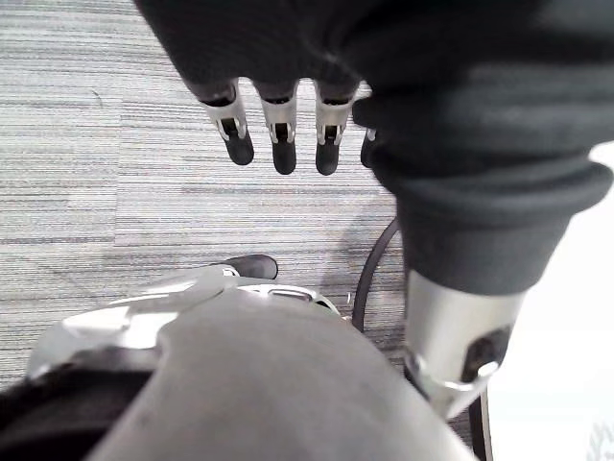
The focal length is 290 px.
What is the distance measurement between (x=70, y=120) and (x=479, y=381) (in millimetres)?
767

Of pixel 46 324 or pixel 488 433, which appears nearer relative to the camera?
pixel 488 433

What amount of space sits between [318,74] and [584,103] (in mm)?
67

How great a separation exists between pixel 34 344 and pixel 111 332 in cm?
57.5

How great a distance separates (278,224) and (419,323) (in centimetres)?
54.0

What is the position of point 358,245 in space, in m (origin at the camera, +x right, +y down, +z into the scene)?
(0.094, 0.013, 0.626)

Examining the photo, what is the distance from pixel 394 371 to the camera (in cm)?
9.0

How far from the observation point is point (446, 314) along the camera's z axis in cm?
6.6

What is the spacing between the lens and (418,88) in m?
0.049

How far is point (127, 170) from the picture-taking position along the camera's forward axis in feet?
1.877

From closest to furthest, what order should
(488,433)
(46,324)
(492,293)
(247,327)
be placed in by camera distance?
(492,293) < (247,327) < (488,433) < (46,324)

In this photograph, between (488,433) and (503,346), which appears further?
(488,433)

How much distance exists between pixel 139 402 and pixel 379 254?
576mm

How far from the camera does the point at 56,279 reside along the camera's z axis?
0.541m

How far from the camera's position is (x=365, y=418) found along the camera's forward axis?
70 mm

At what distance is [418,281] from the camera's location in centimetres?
6.8

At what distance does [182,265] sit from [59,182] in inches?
10.99

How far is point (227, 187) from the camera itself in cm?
58.9

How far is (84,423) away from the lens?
3.46 inches

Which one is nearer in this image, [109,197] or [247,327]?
[247,327]

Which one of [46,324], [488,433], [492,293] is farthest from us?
[46,324]

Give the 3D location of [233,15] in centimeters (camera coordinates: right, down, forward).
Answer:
(-1.8, -5.1, 6.6)

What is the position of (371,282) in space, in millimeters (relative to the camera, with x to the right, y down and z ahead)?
(123, 94, 631)
